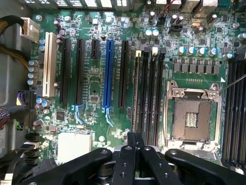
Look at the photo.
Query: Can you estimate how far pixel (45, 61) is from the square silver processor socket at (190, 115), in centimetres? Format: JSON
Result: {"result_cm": 20.8}
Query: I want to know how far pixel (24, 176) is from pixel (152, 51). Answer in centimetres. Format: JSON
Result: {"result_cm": 23.2}
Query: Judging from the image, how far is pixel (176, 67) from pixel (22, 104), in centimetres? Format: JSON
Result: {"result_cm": 19.5}
